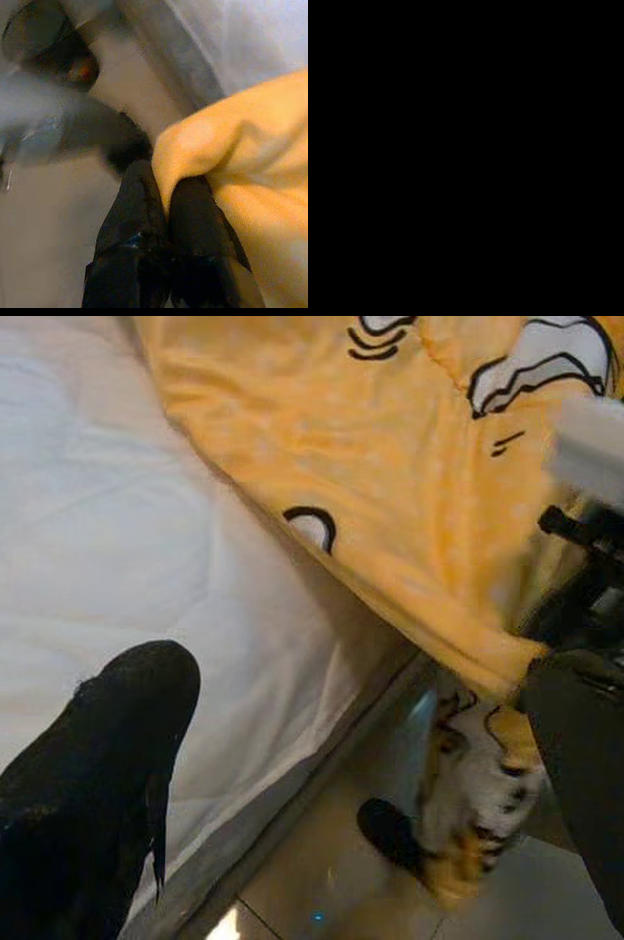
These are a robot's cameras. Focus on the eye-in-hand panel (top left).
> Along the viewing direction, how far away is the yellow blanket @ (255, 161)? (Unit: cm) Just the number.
7.7
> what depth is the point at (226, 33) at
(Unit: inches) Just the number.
7.9
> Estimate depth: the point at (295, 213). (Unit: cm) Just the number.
8.4
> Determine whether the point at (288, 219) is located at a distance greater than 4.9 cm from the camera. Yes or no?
yes
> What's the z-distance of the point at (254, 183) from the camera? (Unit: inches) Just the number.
3.3
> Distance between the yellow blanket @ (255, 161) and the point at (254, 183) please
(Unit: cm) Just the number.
1.0
